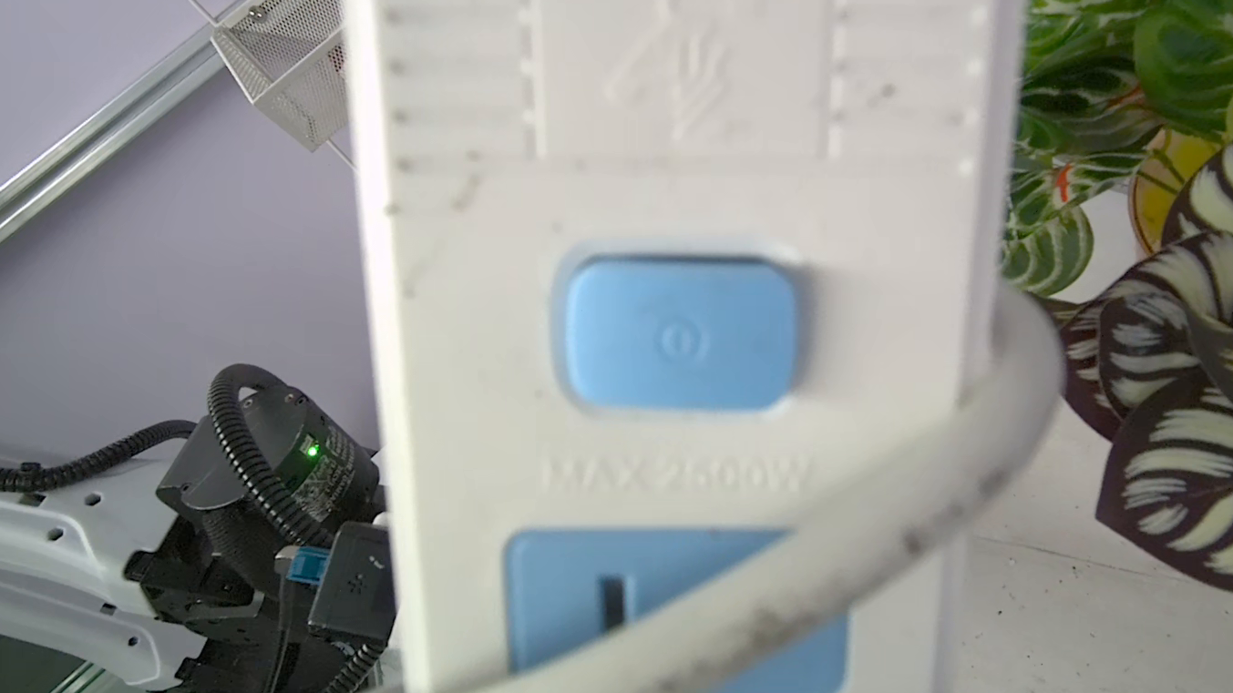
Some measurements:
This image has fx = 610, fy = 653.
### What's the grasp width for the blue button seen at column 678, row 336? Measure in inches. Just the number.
0.5

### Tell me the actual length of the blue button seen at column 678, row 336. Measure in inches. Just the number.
0.8

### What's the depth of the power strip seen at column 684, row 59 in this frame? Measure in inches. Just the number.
2.0

